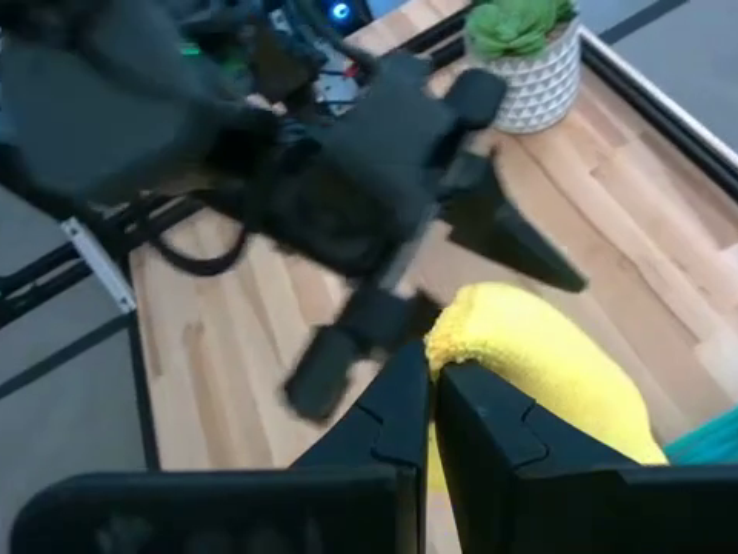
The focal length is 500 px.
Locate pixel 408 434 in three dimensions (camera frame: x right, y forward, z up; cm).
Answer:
(0.5, 6.6, -2.1)

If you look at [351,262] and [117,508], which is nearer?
[117,508]

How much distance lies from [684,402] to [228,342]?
20.78 inches

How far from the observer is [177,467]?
2.006 feet

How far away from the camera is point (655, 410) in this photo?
462mm

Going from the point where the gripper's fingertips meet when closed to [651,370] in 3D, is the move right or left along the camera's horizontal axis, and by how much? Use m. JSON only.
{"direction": "right", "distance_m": 0.262}

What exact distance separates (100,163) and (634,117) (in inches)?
25.06

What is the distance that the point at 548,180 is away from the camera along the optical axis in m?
0.61

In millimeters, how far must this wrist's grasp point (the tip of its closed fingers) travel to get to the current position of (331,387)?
87

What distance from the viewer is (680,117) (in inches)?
22.51

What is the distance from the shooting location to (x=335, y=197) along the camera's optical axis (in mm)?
200

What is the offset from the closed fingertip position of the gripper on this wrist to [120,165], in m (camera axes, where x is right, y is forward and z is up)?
(-0.090, 0.044, 0.051)

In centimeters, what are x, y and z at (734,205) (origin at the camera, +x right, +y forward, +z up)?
(39.4, 51.8, 7.7)

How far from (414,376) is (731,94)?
192.2 cm

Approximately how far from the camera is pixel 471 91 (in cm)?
23.9

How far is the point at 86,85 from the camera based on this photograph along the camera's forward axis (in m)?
0.15

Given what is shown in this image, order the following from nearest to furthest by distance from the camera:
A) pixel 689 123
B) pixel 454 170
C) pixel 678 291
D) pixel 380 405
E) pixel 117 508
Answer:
1. pixel 117 508
2. pixel 380 405
3. pixel 454 170
4. pixel 678 291
5. pixel 689 123

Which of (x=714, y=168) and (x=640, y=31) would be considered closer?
(x=714, y=168)

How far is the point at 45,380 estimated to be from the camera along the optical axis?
6.206ft

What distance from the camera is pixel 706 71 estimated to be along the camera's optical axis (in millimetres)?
1581

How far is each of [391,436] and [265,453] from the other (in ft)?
1.83

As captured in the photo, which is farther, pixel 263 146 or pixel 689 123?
pixel 689 123

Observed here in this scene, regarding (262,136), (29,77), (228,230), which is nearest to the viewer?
(29,77)

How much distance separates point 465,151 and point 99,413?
185.4cm

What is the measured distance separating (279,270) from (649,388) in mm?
468

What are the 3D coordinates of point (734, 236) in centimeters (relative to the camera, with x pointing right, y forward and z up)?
(38.4, 50.4, 4.3)

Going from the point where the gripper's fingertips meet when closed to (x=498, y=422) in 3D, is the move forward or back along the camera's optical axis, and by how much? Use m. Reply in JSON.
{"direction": "back", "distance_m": 0.040}
